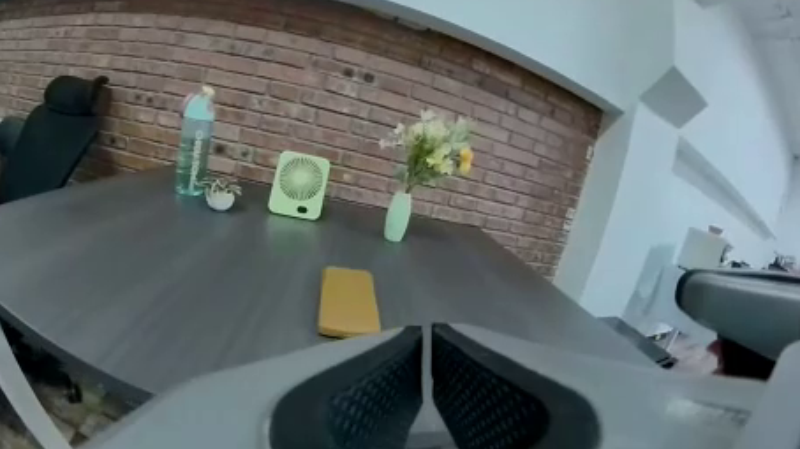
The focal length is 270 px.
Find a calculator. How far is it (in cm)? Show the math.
Location: (349, 300)
Opposite edges: (319, 301), (376, 301)
Span in pixels = 376 - 319 = 57 px
Physical span ≈ 7.7 cm
Depth = focal length · physical span / span in pixels = 270 · 7.7 / 57 = 36.5 cm
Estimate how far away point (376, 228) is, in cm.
74.3
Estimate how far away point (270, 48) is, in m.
0.762
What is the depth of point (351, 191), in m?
0.932
